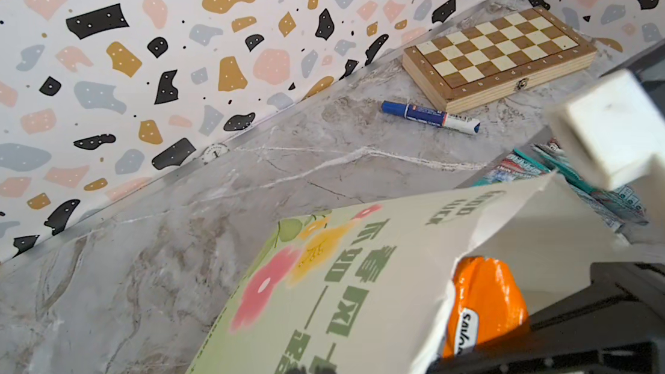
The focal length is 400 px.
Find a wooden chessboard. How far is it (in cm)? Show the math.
Location: (470, 67)
Endpoints: (418, 85), (574, 31)
Apparent size = sqrt((574 - 418)^2 + (85 - 31)^2) = 165 px
Physical size ≈ 24.9 cm
Distance = focal length * physical size / apparent size = 400 * 24.9 / 165 = 60.4 cm
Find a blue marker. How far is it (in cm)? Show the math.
Location: (414, 112)
Endpoints: (381, 104), (479, 128)
Apparent size = sqrt((479 - 381)^2 + (128 - 104)^2) = 101 px
Physical size ≈ 13.0 cm
Distance = focal length * physical size / apparent size = 400 * 13.0 / 101 = 51.5 cm
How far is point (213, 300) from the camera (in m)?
0.425
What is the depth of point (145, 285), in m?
0.441
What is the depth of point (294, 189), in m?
0.504
